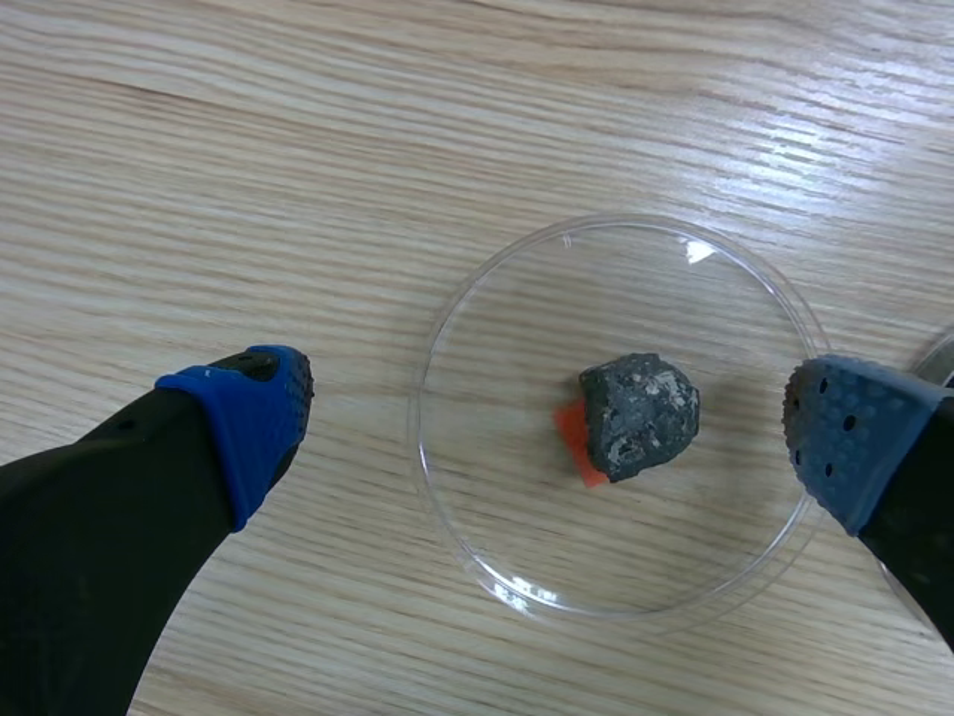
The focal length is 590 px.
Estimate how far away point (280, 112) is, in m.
0.13
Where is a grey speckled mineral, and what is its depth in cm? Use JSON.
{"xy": [641, 402], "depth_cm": 11.4}
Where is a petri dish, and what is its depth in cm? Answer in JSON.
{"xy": [667, 548], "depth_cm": 13.5}
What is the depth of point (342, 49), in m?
0.13
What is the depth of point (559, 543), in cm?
13.7
